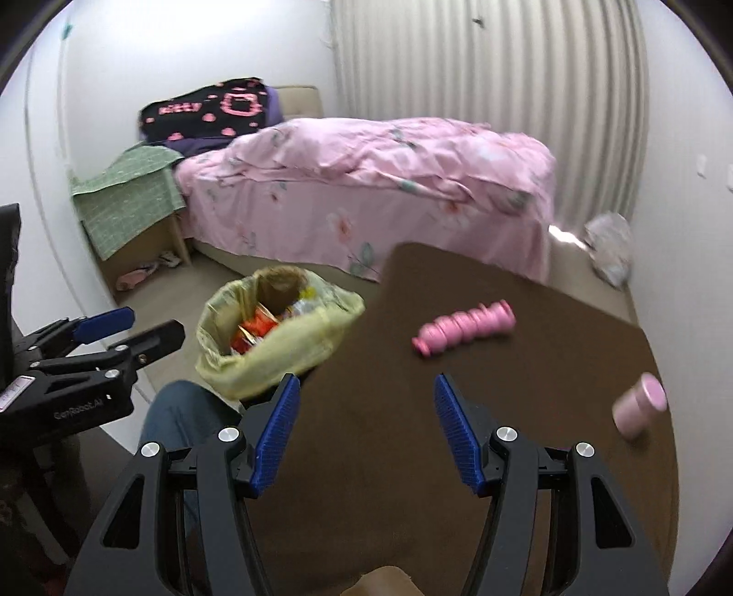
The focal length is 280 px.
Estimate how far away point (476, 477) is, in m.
0.063
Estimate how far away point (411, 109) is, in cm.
201.8
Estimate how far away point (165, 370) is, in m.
0.925
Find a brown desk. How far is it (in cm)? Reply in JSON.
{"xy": [588, 394], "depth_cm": 27.4}
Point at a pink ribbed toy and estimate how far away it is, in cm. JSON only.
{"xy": [463, 328], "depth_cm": 32.9}
